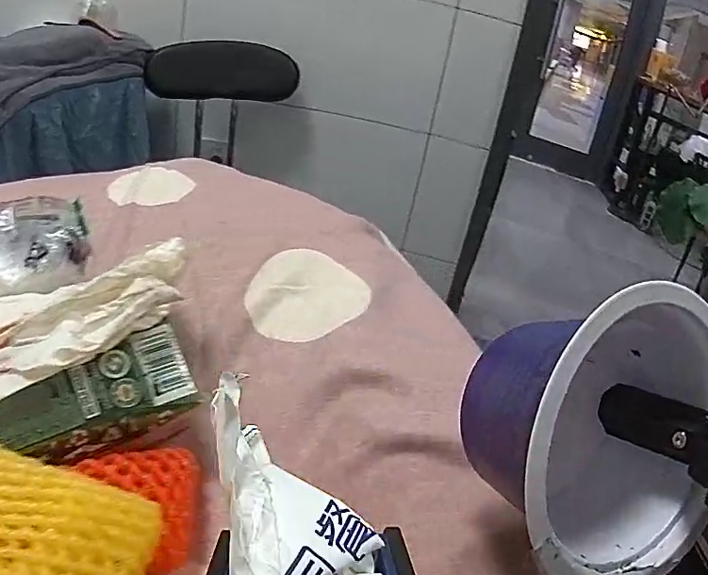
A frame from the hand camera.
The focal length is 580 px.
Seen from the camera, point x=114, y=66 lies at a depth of 98.5 centimeters.
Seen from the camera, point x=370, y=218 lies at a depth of 137.1 centimeters.
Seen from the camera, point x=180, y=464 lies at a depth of 21.3 centimeters.
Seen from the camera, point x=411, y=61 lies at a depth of 118.0 centimeters.
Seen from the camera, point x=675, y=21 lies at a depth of 347.6 centimeters.
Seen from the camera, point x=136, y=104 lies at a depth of 104.5 centimeters.
